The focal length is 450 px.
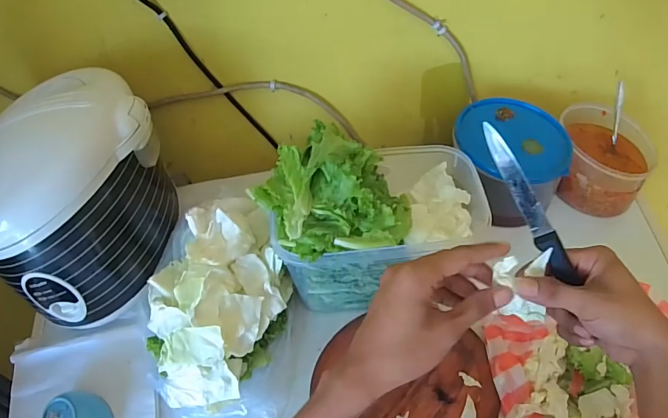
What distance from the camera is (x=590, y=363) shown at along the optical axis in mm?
394

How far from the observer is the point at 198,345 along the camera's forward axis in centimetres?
39.6

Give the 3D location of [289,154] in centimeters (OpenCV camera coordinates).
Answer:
(-4.3, -5.3, 43.4)

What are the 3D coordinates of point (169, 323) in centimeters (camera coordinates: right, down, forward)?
(-17.0, 10.9, 42.7)

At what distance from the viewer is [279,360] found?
1.503 ft

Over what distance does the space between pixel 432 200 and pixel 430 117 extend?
0.817 ft

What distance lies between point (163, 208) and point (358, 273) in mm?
257

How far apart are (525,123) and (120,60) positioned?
0.55 metres

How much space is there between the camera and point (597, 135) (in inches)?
23.02

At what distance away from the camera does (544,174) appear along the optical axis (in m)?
0.50

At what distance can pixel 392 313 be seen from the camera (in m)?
0.30

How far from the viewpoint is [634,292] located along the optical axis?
280 mm

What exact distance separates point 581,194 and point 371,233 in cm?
32.9

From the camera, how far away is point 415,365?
0.29m

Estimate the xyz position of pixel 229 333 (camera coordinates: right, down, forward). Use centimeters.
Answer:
(-10.2, 11.4, 41.2)

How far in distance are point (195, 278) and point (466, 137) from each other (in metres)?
0.36

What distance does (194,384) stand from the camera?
404 mm
